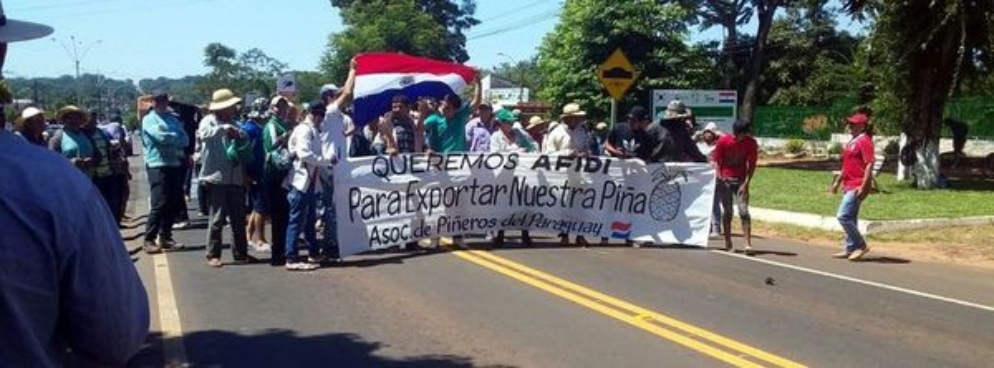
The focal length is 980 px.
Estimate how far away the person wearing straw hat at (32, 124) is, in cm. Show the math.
Edges: (32, 106), (32, 143)
Actual size: about 30.5 cm
Apparent size = 143 - 106 = 37 px
Depth = focal length * actual size / apparent size = 980 * 30.5 / 37 = 807.8 cm
